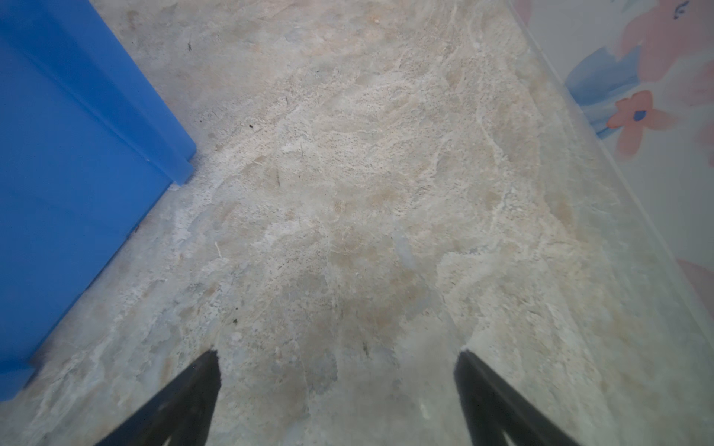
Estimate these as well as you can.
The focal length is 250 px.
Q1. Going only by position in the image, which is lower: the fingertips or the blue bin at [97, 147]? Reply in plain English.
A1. In the image, the fingertips appear lower than the blue bin at [97, 147].

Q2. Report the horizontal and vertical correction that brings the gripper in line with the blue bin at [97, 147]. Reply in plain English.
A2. 12.1 cm left and 6.2 cm up to line up with the blue bin at [97, 147].

